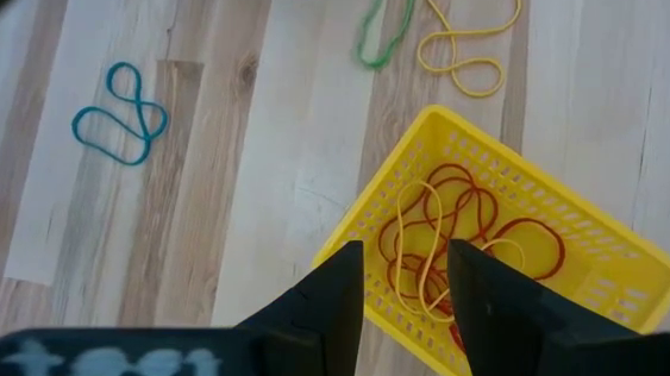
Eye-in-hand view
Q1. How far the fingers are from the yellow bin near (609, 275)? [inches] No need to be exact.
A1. 7 inches

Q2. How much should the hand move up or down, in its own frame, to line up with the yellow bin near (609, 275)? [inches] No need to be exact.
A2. down: 3 inches

